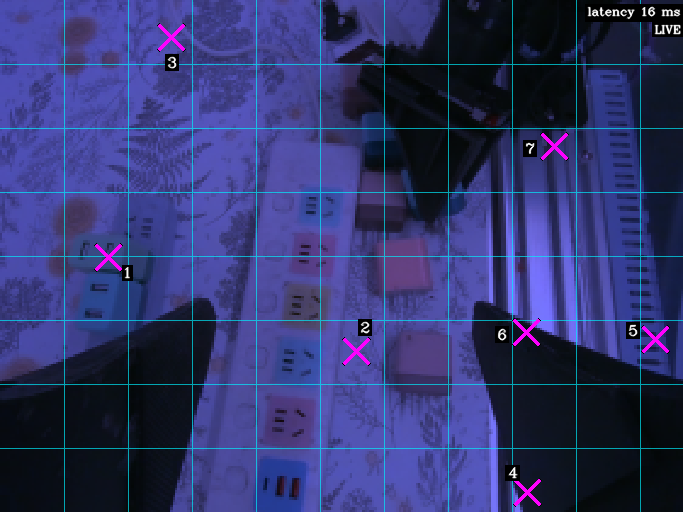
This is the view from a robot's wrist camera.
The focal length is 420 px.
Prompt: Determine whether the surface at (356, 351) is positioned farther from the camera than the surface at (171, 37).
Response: No

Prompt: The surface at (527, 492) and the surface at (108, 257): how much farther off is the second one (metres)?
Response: Close to 0.190 m.

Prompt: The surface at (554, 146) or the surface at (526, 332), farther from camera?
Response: The surface at (554, 146), by depth.

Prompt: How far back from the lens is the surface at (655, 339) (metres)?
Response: Its depth is about 0.336 m.

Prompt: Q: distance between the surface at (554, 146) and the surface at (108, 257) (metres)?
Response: It's about 0.392 m.

